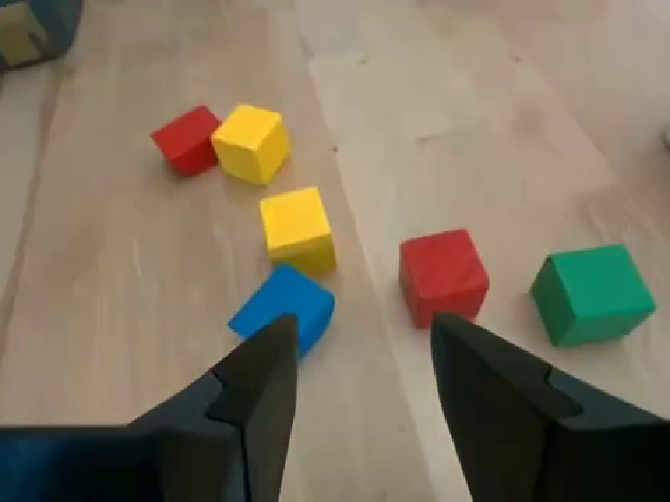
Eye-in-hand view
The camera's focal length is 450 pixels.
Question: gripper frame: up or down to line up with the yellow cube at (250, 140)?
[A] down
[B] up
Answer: [B] up

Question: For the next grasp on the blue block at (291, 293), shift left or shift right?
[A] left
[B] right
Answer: [A] left

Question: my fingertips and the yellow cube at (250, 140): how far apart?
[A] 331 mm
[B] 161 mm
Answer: [B] 161 mm

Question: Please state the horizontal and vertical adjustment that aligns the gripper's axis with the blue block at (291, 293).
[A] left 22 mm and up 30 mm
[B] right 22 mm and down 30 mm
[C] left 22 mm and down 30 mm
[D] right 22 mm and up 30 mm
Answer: [C] left 22 mm and down 30 mm

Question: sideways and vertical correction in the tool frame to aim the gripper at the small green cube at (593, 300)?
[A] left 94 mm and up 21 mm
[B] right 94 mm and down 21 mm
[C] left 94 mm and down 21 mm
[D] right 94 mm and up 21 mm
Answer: [B] right 94 mm and down 21 mm

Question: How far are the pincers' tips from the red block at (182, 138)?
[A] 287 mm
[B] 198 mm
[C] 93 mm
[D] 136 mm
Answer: [B] 198 mm

